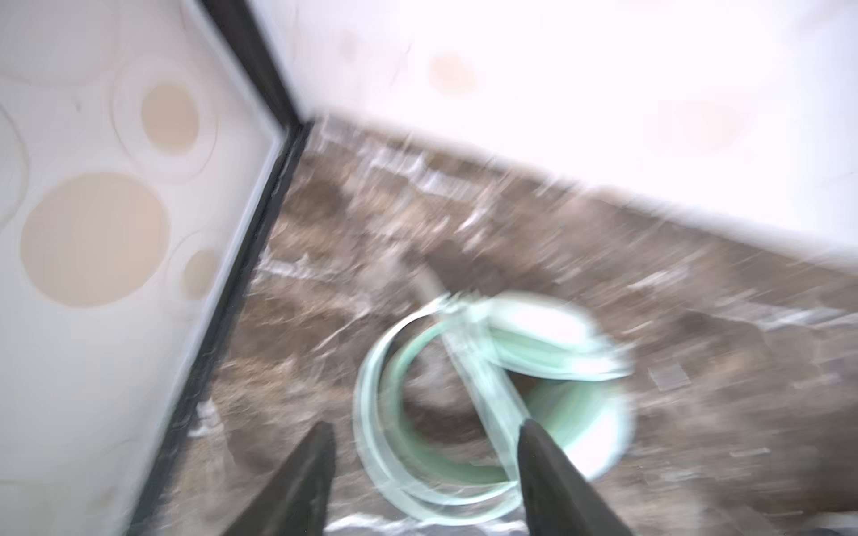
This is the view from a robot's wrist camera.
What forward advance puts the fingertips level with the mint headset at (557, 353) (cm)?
11.9 centimeters.

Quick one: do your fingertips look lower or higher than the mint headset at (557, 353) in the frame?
Lower.

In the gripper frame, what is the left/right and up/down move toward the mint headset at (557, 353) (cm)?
Right 10.5 centimeters / down 7.3 centimeters.

